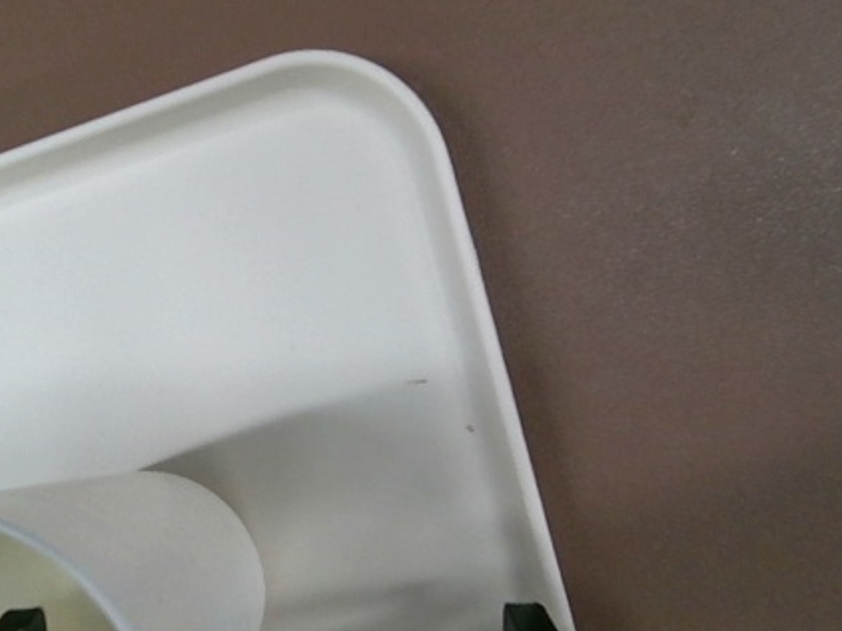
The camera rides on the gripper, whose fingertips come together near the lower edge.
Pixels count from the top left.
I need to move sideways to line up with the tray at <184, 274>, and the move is 24 mm to the left.
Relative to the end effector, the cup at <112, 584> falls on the left.
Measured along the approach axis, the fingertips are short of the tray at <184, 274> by 39 mm.
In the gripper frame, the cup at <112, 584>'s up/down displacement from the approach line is 26 mm up.
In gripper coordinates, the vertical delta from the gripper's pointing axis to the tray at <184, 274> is 71 mm up.
